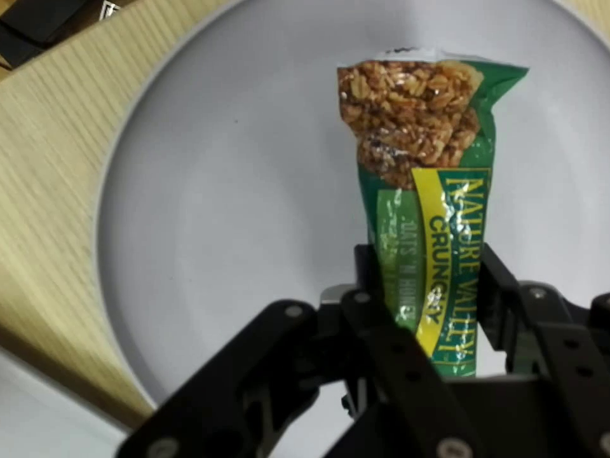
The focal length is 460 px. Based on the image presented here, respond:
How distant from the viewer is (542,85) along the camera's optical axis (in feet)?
0.64

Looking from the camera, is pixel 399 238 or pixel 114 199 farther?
pixel 114 199

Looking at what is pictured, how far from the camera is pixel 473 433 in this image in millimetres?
70

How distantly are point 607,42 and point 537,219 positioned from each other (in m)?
0.08

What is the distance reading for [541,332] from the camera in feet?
0.32

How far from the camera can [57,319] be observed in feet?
0.79

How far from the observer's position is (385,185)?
5.58 inches

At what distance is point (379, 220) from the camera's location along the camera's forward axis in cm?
14.5

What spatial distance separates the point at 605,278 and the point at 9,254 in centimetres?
28.9

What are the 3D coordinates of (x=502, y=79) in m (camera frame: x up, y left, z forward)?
(0.044, -0.059, 0.134)

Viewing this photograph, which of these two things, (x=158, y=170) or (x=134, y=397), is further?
(x=134, y=397)

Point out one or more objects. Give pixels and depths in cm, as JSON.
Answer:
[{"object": "green granola bar", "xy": [420, 120], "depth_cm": 13.4}]

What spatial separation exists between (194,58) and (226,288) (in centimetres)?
10.6

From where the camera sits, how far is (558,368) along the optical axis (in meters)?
0.09

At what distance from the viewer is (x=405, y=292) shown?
0.484 feet

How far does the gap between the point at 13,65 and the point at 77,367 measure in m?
0.78

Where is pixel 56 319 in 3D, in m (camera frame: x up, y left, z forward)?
(-0.045, 0.123, 0.241)

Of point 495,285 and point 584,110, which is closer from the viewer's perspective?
point 495,285
